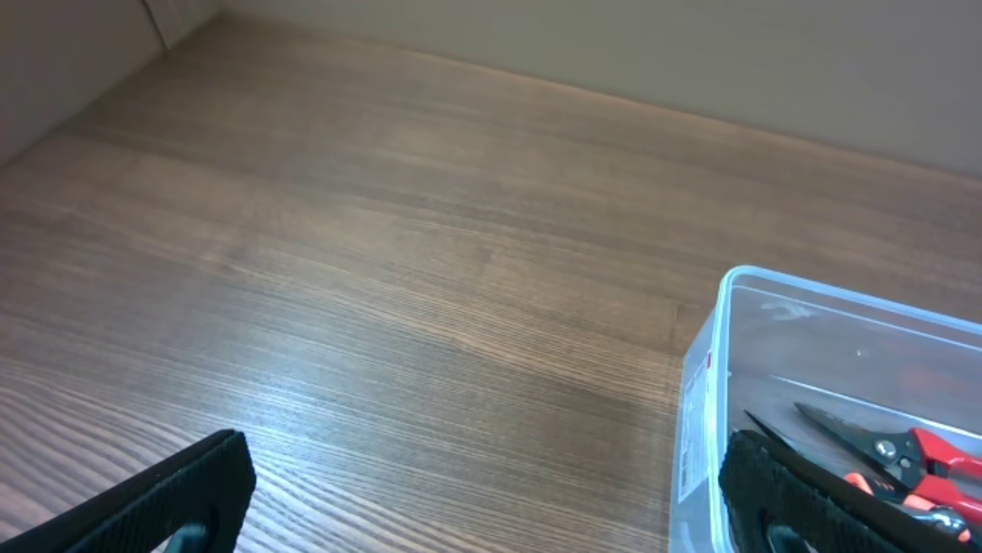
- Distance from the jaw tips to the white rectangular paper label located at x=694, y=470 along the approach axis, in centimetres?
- It's 13.0 cm.
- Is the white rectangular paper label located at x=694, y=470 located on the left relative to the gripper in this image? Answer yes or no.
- No.
